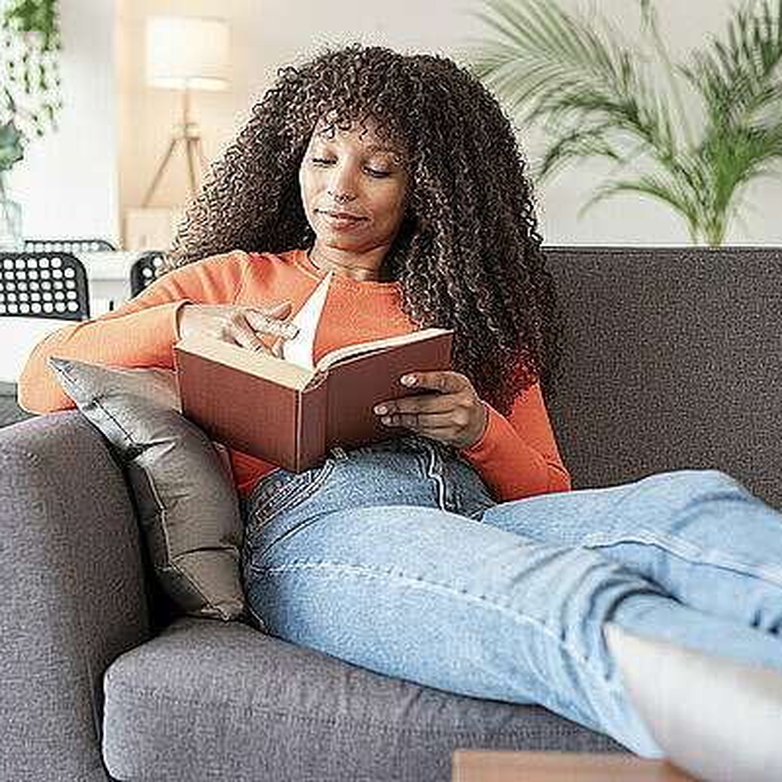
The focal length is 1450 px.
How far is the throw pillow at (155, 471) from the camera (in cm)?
169.9
